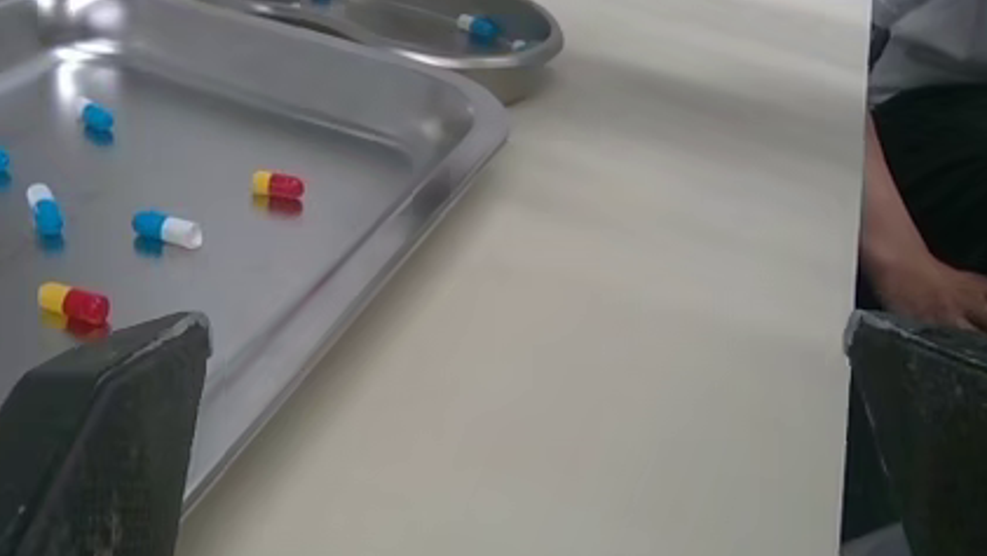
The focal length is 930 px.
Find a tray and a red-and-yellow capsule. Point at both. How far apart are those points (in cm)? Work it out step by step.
Tray: at (406, 5), depth ≈ 45.6 cm
Red-and-yellow capsule: at (83, 306), depth ≈ 23.2 cm
Offset across the image ≈ 15.2 cm
Depth offset = 45.6 - 23.2 = 22.4 cm
Distance = √(offset across the image² + depth offset²) = √(15.2² + 22.4²) = 27.1 cm
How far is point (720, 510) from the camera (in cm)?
21.2
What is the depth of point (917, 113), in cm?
91.0
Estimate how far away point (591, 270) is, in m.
0.288
